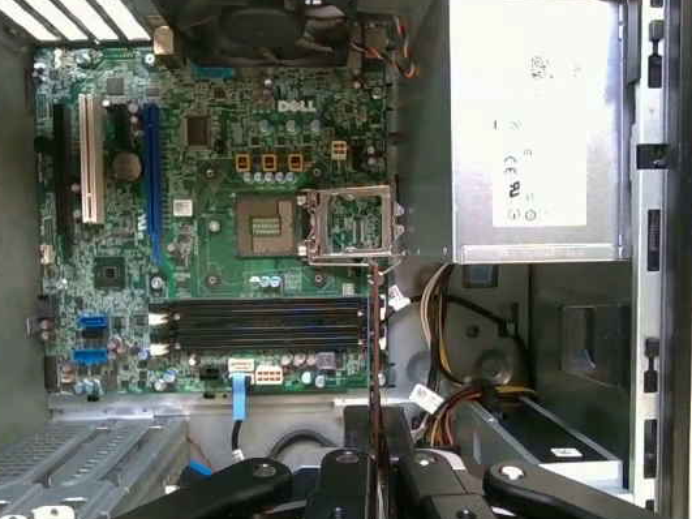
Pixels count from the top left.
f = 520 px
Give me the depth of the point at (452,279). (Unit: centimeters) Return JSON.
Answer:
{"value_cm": 38.2}
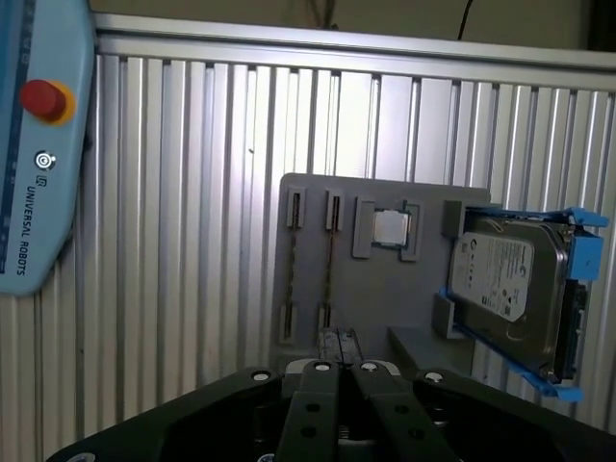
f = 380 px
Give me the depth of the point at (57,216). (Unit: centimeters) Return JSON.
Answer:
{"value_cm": 33.2}
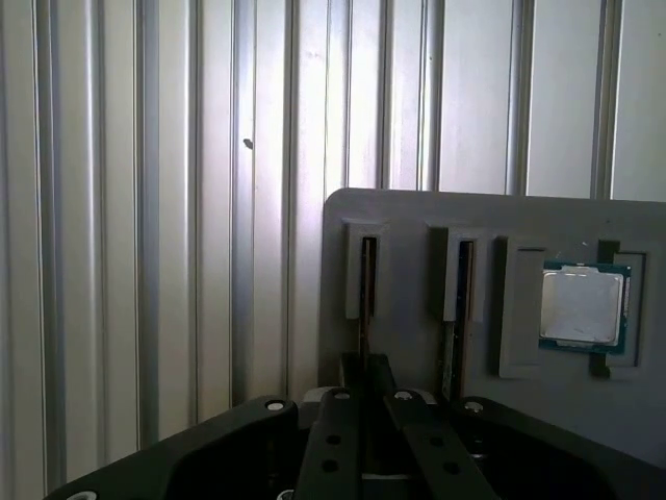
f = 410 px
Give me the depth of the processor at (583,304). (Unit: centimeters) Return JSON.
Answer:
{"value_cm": 16.6}
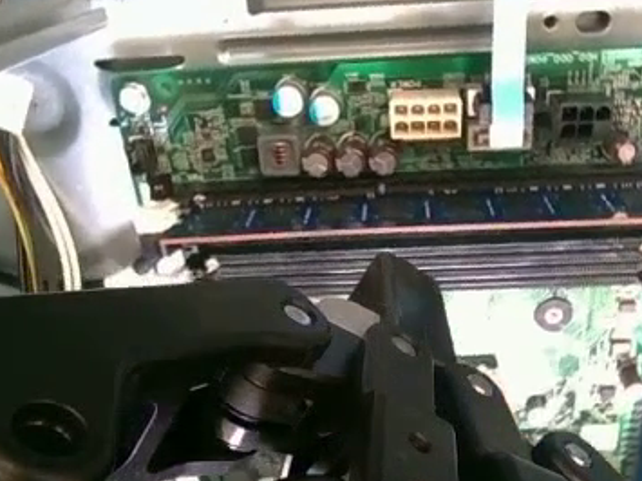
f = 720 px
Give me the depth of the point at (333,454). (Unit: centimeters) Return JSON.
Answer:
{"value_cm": 9.7}
